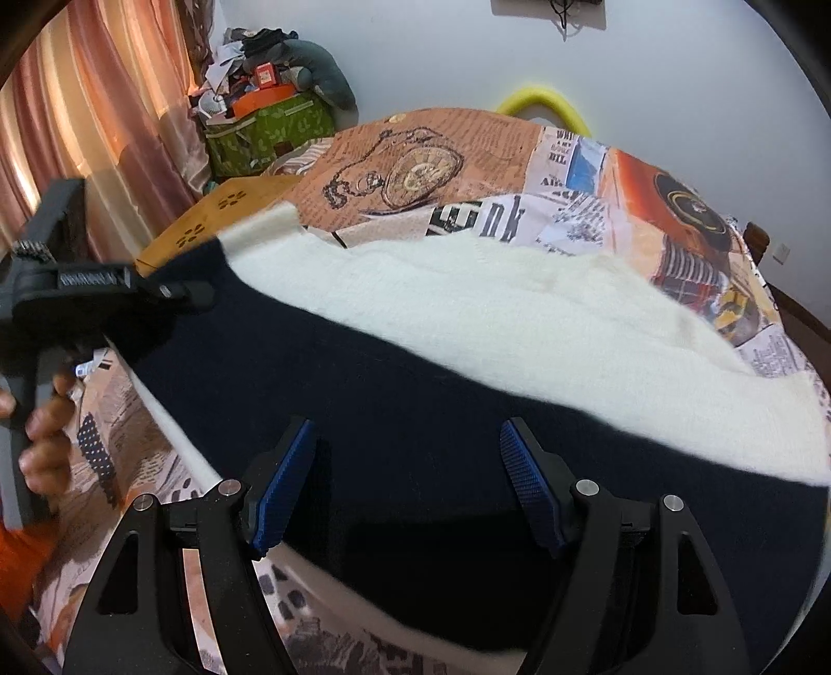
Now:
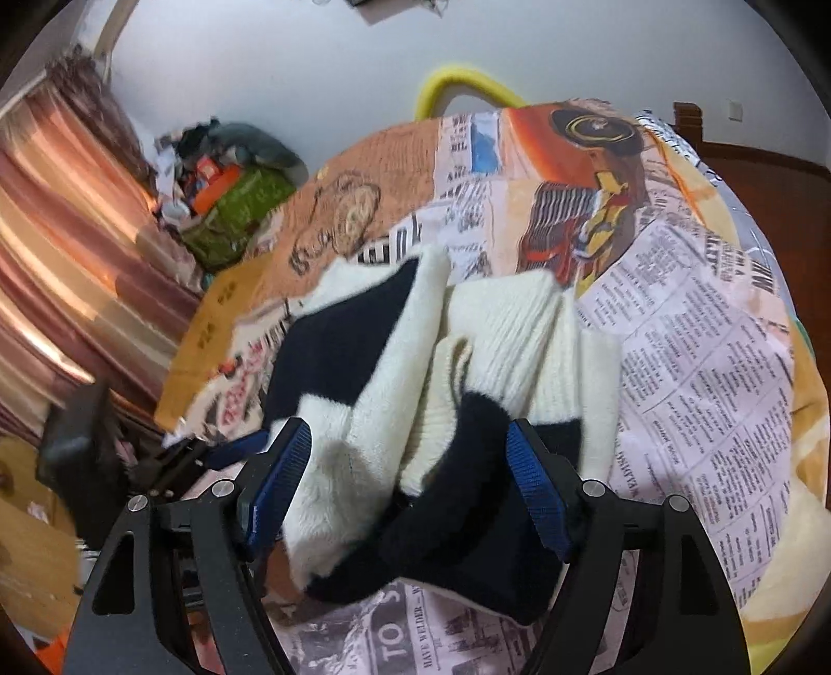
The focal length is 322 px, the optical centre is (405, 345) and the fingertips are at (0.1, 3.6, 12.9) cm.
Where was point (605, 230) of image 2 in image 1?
[734, 311]
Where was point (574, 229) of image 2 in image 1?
[708, 295]
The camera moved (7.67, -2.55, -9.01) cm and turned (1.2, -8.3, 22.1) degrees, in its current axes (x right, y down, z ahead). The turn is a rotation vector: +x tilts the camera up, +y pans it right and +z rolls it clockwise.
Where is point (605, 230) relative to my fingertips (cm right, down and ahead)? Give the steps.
Same point in image 1: (734, 311)
Lens distortion: too large to triangulate
Depth by eye ≈ 19.2 cm
Right of the camera ≈ 14.7 cm
Down from the camera ≈ -8.5 cm
From the fingertips = (right, down, depth) - fingertips = (14.7, -8.5, 19.2) - (0.1, 3.6, 12.9) = (14.6, -12.1, 6.3) cm
Would the fingertips close on that exact spot? no
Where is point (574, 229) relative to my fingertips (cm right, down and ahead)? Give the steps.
Same point in image 1: (708, 295)
Lens distortion: too large to triangulate
Depth by eye ≈ 21.2 cm
Right of the camera ≈ 13.0 cm
Down from the camera ≈ -9.0 cm
From the fingertips = (right, down, depth) - fingertips = (13.0, -9.0, 21.2) - (0.1, 3.6, 12.9) = (12.9, -12.6, 8.3) cm
Would the fingertips close on that exact spot? no
